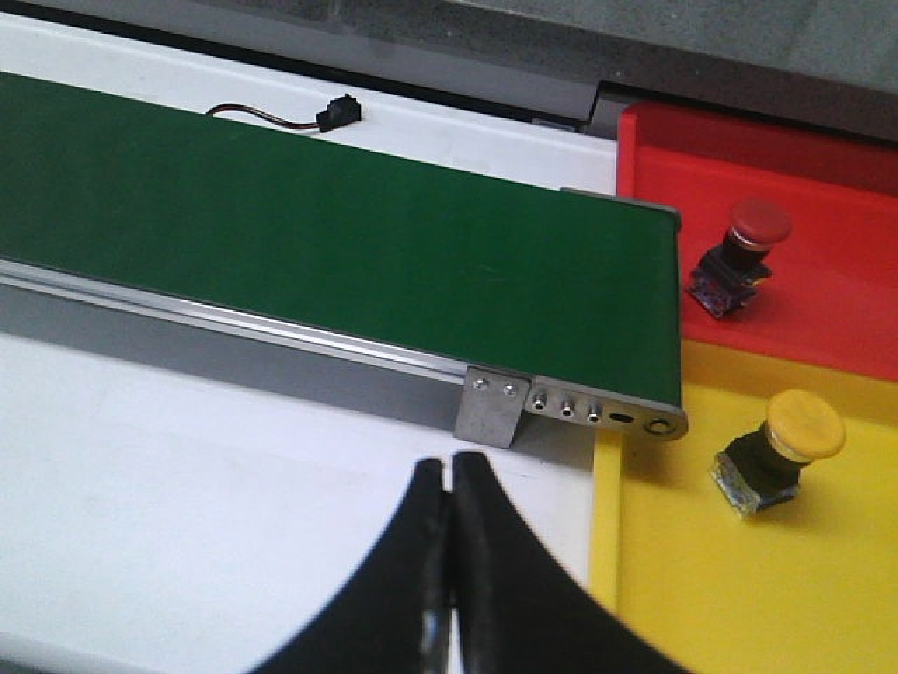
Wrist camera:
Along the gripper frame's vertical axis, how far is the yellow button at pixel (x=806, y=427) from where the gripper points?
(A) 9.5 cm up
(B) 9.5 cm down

(B)

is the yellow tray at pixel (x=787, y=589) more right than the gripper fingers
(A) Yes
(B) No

(A)

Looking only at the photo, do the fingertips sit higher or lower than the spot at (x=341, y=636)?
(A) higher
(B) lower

(A)

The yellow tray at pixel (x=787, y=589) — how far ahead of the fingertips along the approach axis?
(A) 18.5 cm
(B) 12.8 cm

(A)

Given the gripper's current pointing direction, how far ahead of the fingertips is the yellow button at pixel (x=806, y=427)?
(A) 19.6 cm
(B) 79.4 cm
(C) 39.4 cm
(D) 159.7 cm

(A)

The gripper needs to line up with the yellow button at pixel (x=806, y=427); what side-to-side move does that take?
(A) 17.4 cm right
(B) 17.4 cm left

(A)

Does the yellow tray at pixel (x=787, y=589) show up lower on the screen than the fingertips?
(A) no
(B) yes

(B)

